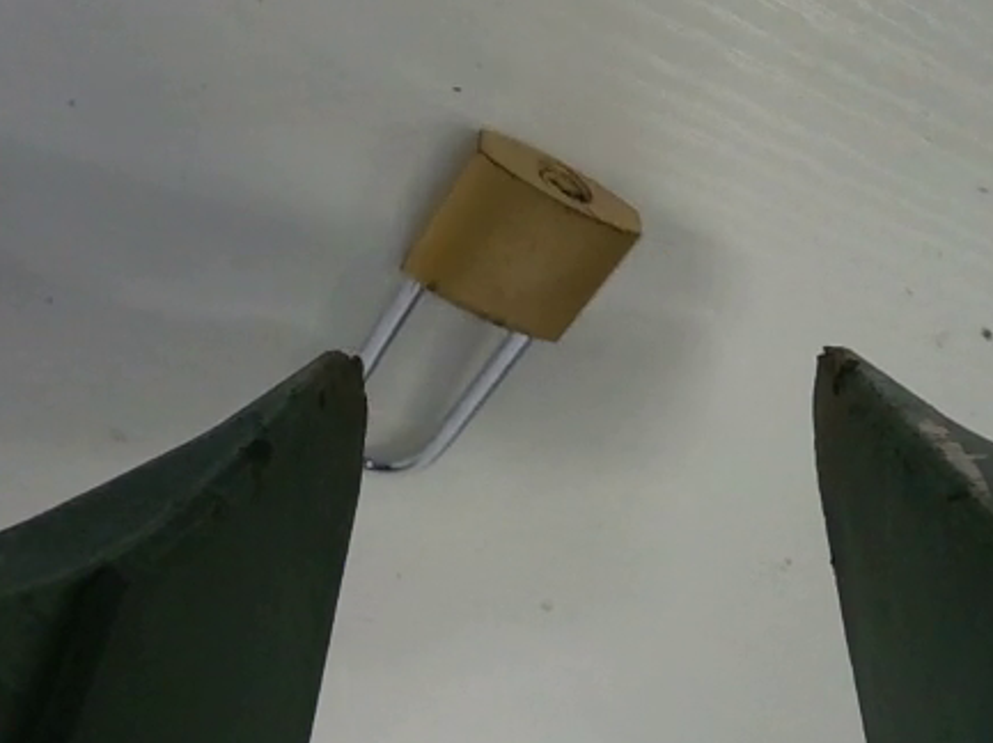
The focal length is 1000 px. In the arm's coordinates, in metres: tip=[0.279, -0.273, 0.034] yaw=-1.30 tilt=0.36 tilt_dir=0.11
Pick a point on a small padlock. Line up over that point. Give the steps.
Small padlock: pixel (526, 237)
Going straight down, the gripper lands at: (582, 310)
Gap right in the picture ≈ -0.008 m
Gap up in the picture ≈ 0.016 m
Picture right, in the arm's axes = (cos(yaw), sin(yaw)) = (cos(-1.30), sin(-1.30)) = (0.267, -0.964)
Picture up, in the arm's axes = (-sin(yaw), cos(yaw)) = (0.964, 0.267)
Move = gap right × picture right + gap up × picture up = -0.008 × (0.267, -0.964) + 0.016 × (0.964, 0.267) = (0.013, 0.012) m
Target = tip + move = (0.279, -0.273) + (0.013, 0.012) = (0.292, -0.261) m
Distance to move = √(0.013² + 0.012²) = 0.018 m
Lined up already (within 0.02 m)? 0.018 < 0.02, so yes
